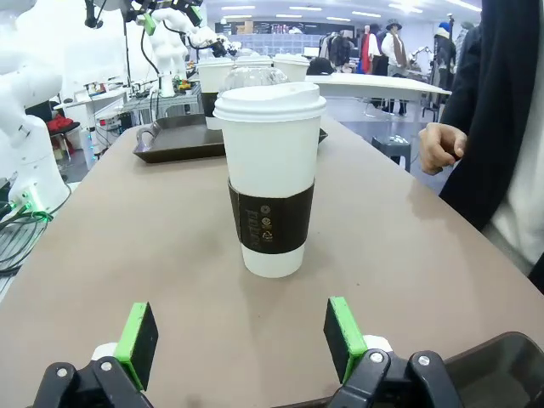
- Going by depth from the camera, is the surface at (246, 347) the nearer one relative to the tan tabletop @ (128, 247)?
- yep
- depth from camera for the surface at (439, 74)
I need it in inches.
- 139.1 inches or so.
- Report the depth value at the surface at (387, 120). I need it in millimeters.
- Looks like 4314 millimeters.
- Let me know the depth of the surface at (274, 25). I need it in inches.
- It's 204.4 inches away.
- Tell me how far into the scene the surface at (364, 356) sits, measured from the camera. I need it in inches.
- 3.4 inches or so.
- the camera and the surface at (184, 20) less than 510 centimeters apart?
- yep
